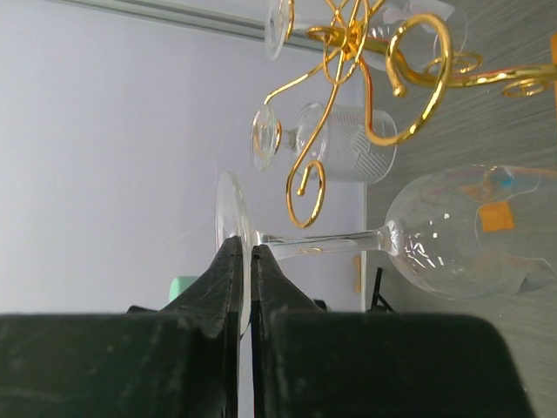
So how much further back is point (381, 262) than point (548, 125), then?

about 27.4 centimetres

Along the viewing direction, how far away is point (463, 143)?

about 55.8 centimetres

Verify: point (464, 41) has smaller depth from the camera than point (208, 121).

yes

